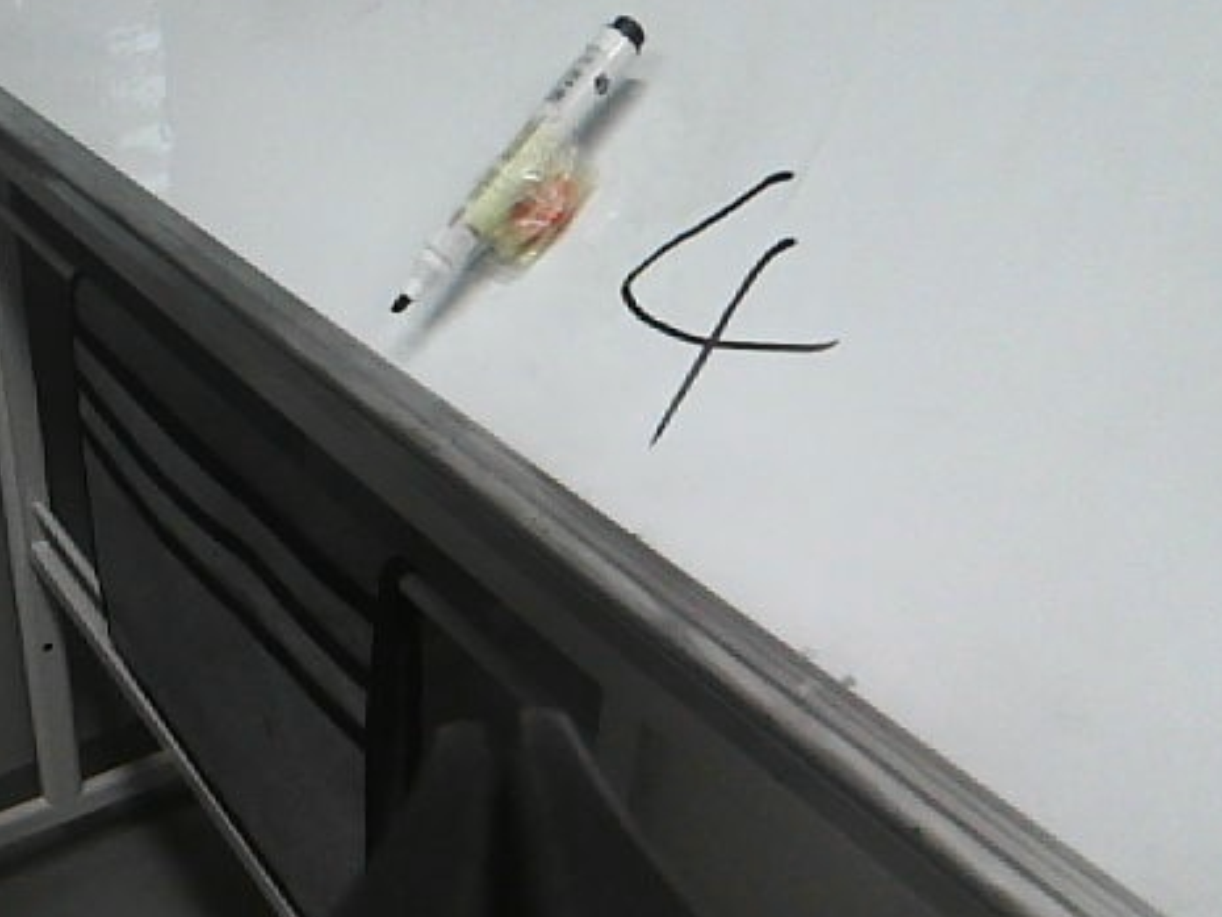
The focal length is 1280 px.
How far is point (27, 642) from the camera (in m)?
1.245
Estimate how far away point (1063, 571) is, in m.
0.307
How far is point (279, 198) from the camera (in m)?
0.561
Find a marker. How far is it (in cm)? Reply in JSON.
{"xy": [595, 74], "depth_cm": 44.9}
